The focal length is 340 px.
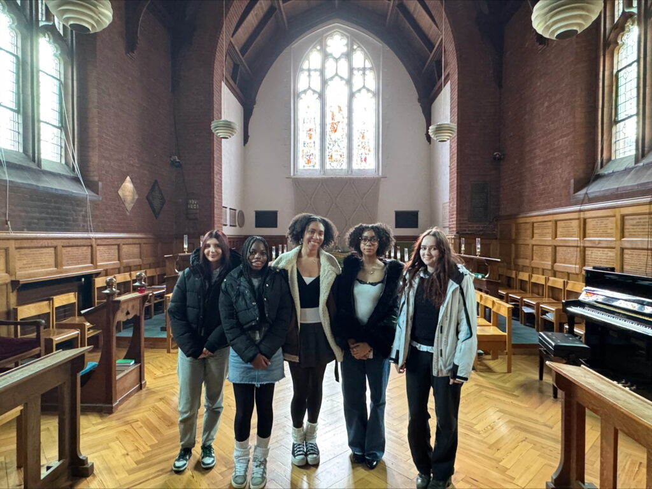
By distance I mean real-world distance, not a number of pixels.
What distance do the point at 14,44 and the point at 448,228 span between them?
7.93 m

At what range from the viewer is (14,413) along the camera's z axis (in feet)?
7.52

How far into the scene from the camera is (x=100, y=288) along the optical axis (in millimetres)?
5137

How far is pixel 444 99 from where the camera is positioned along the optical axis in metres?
8.45

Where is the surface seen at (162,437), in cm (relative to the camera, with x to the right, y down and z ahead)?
(-117, 138, 245)

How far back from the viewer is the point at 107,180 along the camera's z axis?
5504 mm

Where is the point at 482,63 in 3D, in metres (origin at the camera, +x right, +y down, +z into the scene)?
(3.23, -3.71, 7.07)

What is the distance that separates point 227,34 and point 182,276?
7360 millimetres

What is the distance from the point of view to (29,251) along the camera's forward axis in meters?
3.99

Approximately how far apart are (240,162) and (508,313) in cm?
819

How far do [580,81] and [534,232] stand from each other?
2396 mm

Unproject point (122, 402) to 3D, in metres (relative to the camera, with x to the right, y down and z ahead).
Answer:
(-1.75, 1.35, 2.95)

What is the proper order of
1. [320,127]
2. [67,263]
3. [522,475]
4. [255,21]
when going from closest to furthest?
[522,475], [67,263], [255,21], [320,127]

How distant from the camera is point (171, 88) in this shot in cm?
732

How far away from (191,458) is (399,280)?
1.74 meters

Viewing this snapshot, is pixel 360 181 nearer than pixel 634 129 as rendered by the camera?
No

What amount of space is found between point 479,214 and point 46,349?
7175 millimetres

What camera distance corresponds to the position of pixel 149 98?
21.6 feet

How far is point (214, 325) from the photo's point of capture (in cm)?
201

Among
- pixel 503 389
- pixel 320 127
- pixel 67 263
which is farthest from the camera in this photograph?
pixel 320 127

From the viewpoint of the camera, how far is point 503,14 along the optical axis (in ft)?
22.2

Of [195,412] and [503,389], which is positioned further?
[503,389]

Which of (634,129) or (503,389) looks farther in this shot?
(634,129)
